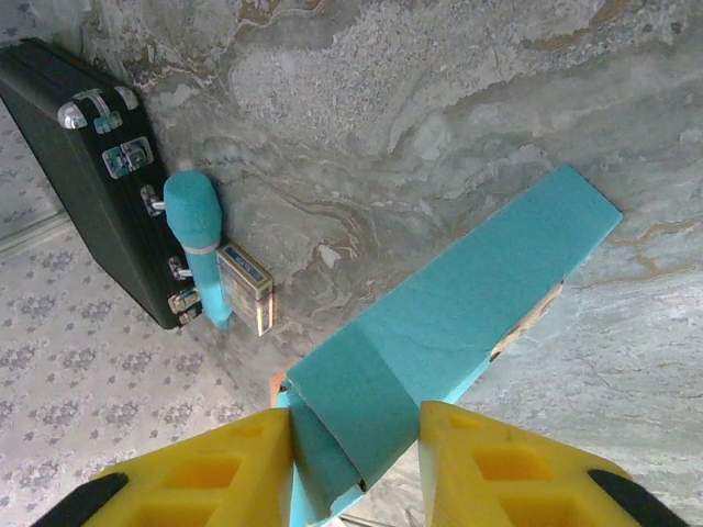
What margin of depth does the spot at (572,101) have over the spot at (386,405) (centimetres)? Answer: 4
Let me know whether the spot at (512,244) is farther from the camera than 6 cm. Answer: Yes
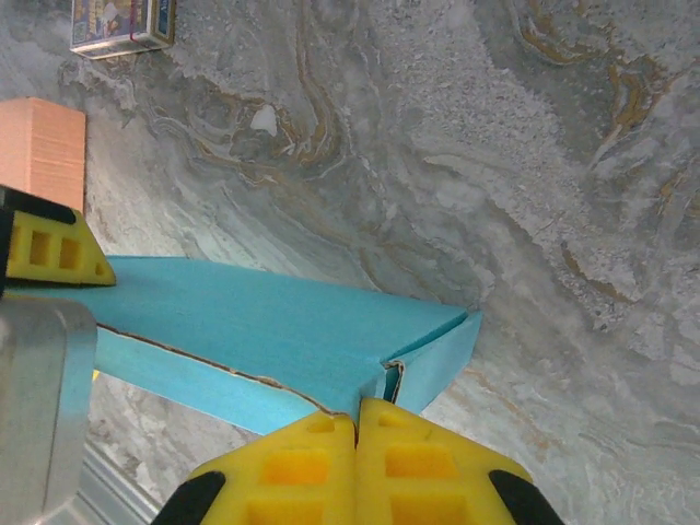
Let me know whether the spot at (549,277) is farther from the camera than 41 cm. Answer: No
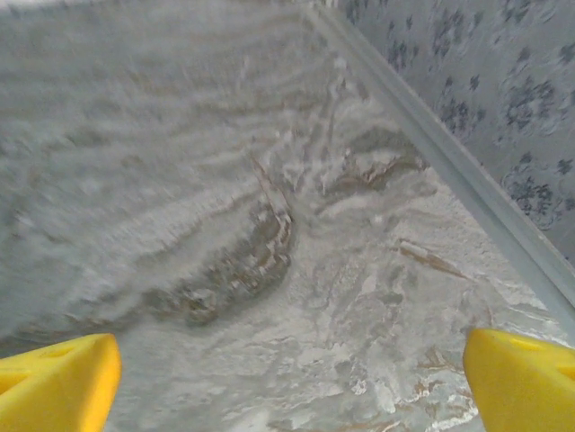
Let me know whether the spot at (63,325) is farther from the camera than 50 cm. Answer: No
